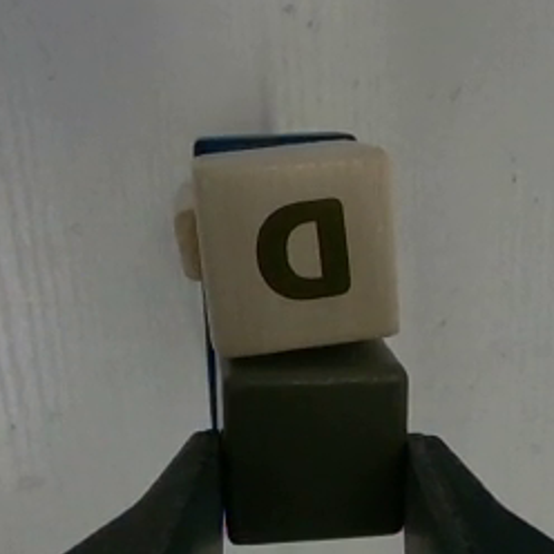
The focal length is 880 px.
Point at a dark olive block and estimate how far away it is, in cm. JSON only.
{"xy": [313, 441], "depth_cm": 13.4}
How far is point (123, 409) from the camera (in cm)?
24.0
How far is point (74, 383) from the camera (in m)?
0.236
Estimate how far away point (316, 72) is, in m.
0.228
